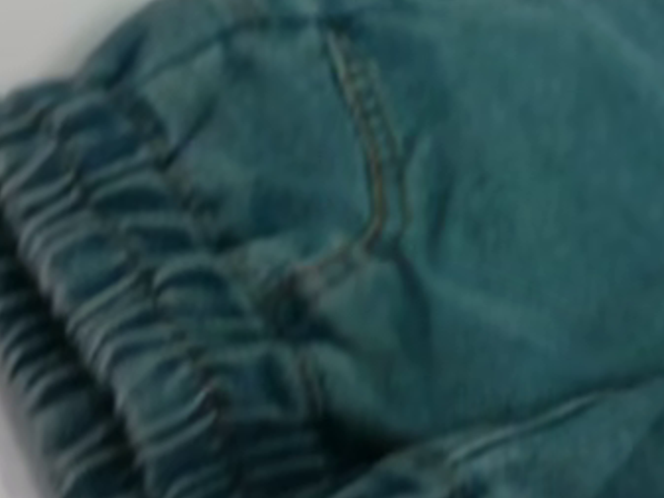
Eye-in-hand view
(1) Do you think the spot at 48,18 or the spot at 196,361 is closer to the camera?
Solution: spot at 196,361
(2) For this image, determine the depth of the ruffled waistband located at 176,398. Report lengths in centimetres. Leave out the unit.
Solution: 23.9
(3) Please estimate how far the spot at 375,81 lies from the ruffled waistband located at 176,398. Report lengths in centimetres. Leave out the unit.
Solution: 13.0
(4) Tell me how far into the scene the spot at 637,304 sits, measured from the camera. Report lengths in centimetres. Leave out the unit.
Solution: 33.2
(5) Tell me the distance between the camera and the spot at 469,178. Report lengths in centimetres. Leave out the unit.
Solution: 33.1
